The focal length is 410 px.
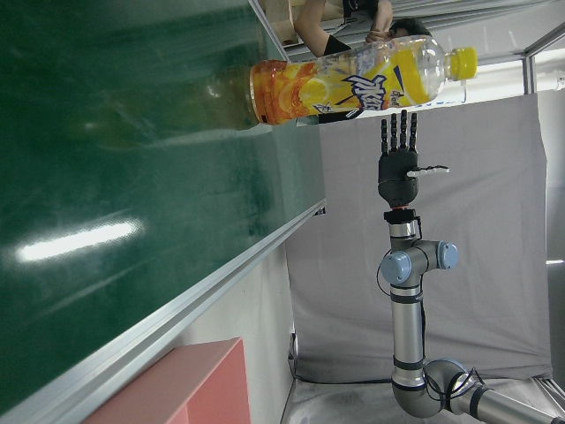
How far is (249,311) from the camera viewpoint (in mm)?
1020

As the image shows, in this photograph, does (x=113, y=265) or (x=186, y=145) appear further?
(x=186, y=145)

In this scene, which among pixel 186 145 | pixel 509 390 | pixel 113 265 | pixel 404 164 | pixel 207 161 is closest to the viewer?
pixel 113 265

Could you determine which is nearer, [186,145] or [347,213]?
[186,145]

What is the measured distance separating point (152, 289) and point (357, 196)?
53.42 inches

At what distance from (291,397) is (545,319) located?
3.060ft

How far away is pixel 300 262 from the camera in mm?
1555

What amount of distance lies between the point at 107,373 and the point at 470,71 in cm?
37.0

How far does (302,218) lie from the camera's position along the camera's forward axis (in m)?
0.728

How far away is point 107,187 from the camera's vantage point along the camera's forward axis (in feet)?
0.514

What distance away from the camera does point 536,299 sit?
1.431 metres

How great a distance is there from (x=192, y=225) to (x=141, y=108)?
0.243ft

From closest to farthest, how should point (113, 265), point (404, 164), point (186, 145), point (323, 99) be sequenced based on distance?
1. point (113, 265)
2. point (186, 145)
3. point (323, 99)
4. point (404, 164)

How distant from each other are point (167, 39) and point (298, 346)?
1.500 meters

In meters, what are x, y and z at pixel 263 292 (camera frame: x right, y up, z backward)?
(-0.058, -0.231, -1.164)

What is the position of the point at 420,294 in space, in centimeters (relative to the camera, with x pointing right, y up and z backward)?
(35.4, -21.4, -105.5)

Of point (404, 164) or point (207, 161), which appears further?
point (404, 164)

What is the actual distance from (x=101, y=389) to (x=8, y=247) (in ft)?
0.211

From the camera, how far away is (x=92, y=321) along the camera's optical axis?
5.60 inches

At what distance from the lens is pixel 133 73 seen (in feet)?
0.606

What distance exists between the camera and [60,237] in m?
0.130

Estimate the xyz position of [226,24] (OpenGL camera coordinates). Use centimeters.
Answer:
(-4.9, 16.0, -34.7)

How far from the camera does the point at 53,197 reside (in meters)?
0.128
